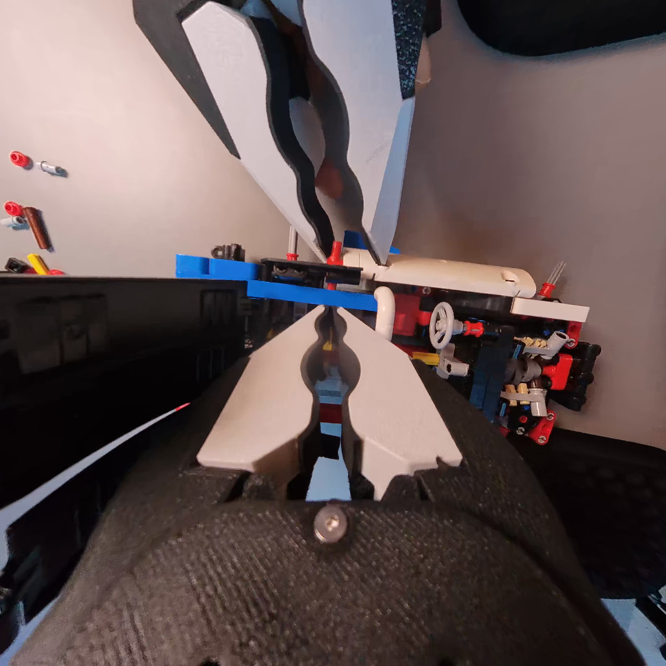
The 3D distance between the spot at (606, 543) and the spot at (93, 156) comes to 16.9 in.
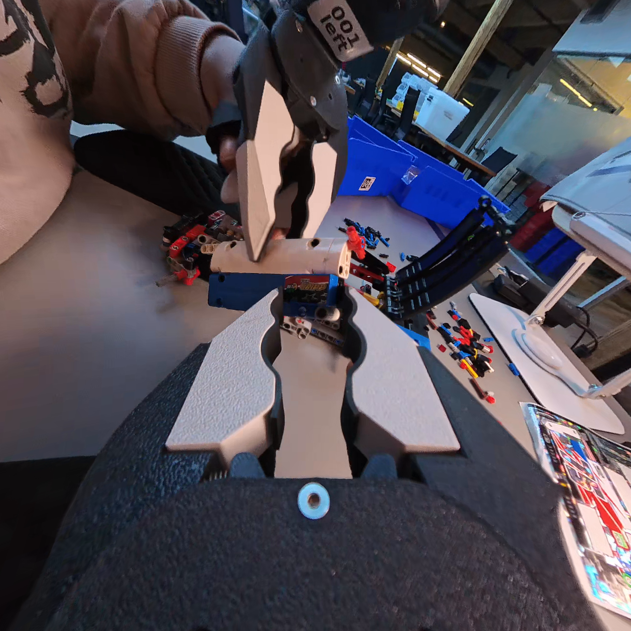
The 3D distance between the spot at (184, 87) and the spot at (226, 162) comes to 4.3 in.
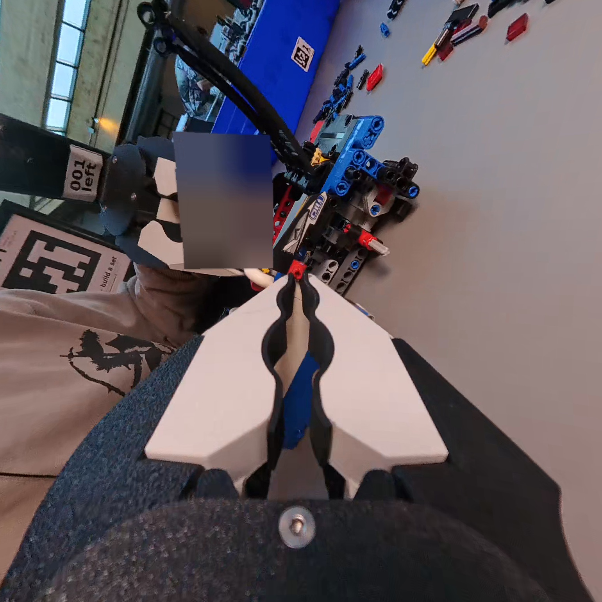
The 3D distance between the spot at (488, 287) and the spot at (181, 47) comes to 5.9 in.
